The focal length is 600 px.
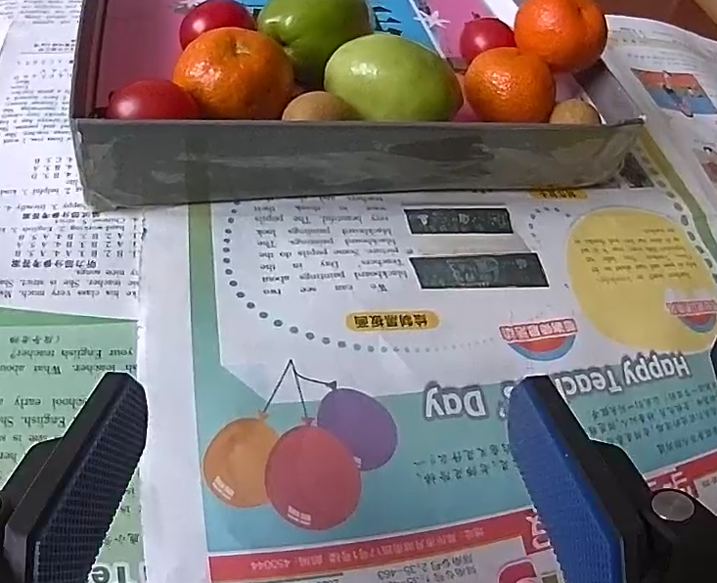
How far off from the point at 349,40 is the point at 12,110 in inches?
5.61

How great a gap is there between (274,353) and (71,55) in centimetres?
17.5

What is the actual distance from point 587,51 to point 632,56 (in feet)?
0.529

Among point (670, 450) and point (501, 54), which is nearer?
point (670, 450)

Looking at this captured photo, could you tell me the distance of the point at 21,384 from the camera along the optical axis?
154 mm

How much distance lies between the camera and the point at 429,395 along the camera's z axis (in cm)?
18.3

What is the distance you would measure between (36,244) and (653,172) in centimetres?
28.4

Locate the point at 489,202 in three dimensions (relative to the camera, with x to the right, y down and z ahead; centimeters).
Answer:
(5.3, -3.5, 23.9)

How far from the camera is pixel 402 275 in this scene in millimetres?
207

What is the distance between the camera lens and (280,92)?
0.652 feet

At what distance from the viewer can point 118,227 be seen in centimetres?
19.3

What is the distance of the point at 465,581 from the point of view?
0.495 ft

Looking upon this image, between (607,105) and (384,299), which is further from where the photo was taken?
(607,105)

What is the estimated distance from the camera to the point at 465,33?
0.264 metres

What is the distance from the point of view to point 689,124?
12.83 inches

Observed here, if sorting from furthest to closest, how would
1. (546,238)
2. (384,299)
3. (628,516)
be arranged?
(546,238) → (384,299) → (628,516)

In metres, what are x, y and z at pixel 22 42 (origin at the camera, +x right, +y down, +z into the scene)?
(-0.160, -0.115, 0.237)

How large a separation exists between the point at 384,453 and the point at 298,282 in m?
0.063

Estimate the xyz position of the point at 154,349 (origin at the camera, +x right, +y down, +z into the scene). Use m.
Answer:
(-0.060, 0.018, 0.171)

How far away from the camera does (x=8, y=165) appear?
0.197m

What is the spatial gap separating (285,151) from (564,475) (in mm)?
141

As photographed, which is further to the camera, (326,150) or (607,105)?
(607,105)

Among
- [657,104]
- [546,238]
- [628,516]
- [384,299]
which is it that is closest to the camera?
[628,516]
